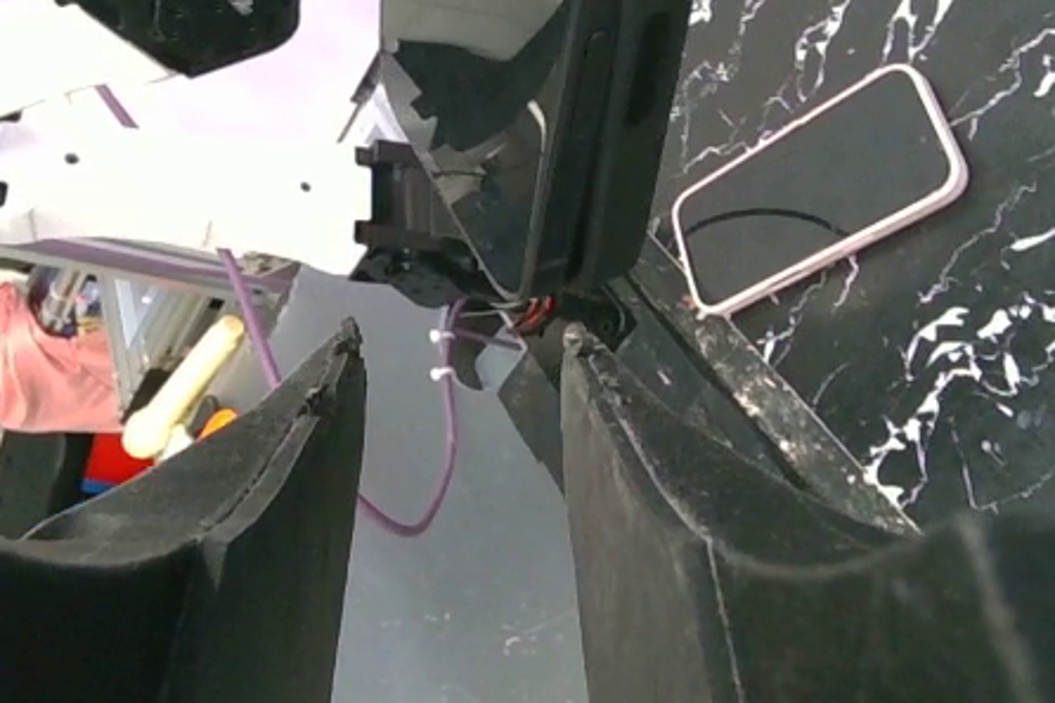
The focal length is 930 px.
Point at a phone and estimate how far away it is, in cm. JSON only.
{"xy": [874, 162], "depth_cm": 44.8}
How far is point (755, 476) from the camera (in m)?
0.090
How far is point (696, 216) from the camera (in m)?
0.528
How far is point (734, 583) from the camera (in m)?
0.055
